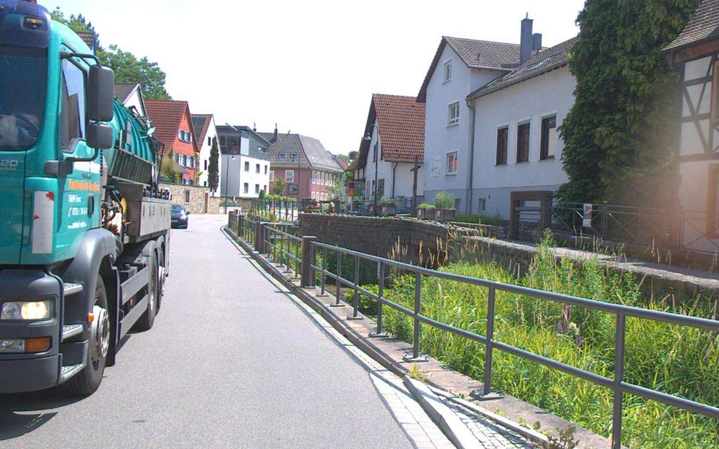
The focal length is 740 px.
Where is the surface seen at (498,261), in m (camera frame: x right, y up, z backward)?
(2.73, -0.70, -14.52)

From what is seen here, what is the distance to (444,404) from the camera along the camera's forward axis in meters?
6.25

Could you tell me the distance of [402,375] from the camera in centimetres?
772

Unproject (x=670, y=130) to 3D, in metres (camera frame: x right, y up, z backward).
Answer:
(9.92, 2.86, -23.50)

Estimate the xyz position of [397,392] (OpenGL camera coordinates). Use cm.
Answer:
(36, -151, -701)

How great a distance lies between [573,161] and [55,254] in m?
22.5

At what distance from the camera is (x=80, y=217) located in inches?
235

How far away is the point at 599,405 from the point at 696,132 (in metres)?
15.8

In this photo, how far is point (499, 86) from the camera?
1405 inches

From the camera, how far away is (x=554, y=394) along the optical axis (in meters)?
6.76

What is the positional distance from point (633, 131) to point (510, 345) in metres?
19.0

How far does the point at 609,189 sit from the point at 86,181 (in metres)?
20.9

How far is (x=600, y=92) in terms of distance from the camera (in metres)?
25.4

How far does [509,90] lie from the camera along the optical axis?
35.5 m

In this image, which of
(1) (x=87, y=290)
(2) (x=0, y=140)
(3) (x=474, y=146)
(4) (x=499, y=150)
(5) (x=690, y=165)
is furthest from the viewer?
(3) (x=474, y=146)

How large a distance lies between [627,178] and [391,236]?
25.6 ft

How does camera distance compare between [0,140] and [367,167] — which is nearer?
[0,140]

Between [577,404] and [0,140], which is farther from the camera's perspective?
[0,140]

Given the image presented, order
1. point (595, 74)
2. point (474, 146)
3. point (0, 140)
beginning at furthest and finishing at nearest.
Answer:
point (474, 146)
point (595, 74)
point (0, 140)

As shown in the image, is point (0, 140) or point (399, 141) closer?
point (0, 140)

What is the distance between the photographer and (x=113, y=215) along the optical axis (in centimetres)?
779

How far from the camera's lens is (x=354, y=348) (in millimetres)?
9524

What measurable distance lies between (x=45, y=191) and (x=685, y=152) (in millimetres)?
19301
